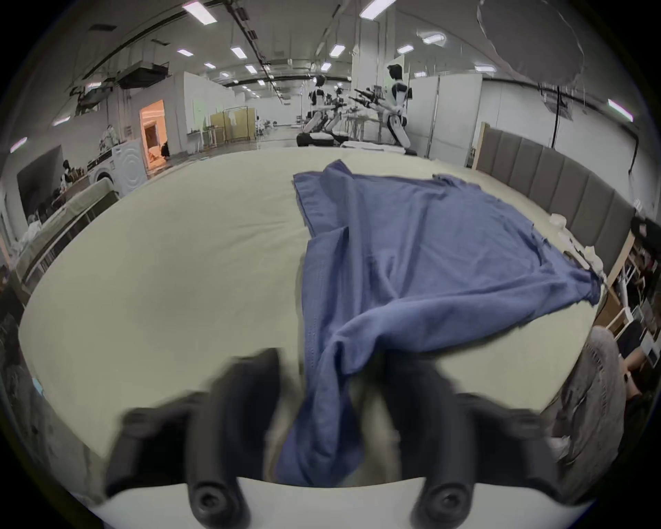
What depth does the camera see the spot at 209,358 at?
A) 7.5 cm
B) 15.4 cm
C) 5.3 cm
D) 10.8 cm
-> D)
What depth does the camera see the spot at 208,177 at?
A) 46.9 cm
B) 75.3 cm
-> A)
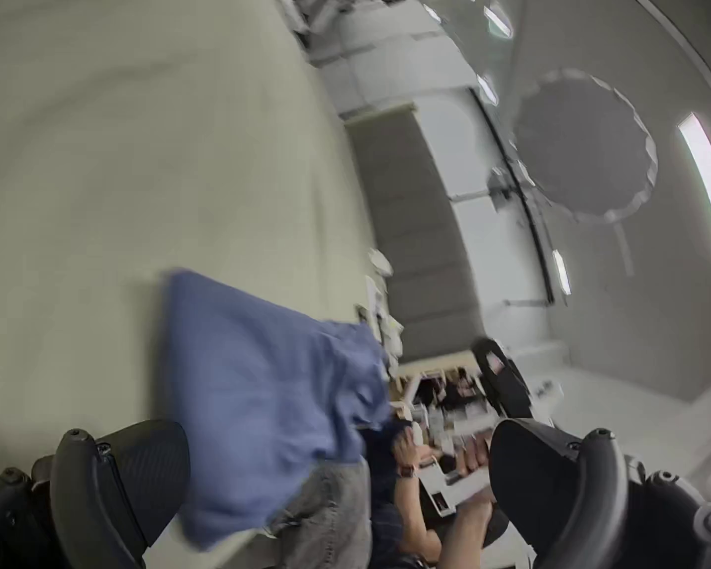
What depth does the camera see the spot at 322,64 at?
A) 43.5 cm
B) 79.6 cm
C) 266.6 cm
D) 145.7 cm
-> C)
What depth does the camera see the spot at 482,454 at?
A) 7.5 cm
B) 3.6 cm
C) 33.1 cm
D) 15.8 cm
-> C)
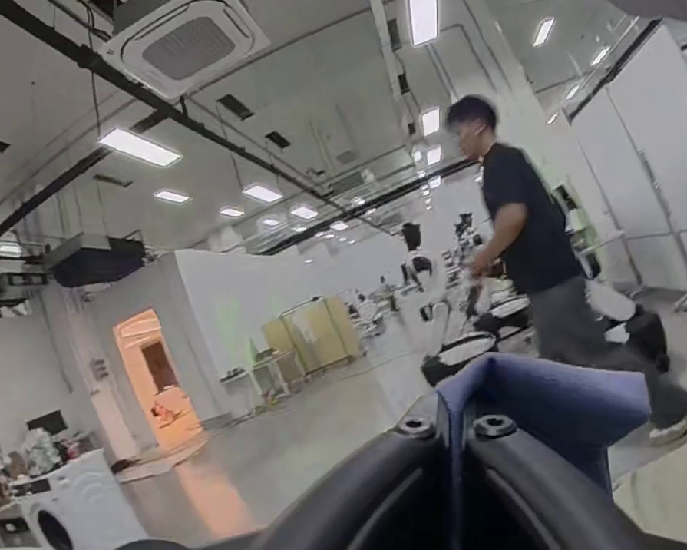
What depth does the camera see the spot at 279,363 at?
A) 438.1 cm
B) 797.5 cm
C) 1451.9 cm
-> B)
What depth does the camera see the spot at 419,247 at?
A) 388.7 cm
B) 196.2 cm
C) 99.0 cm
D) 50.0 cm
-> A)
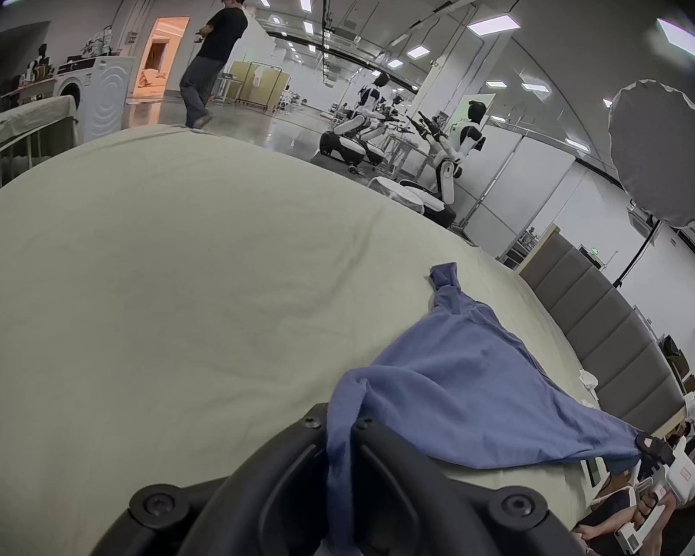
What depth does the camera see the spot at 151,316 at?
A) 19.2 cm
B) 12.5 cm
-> A)
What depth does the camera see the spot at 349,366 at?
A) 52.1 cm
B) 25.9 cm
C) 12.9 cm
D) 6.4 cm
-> B)
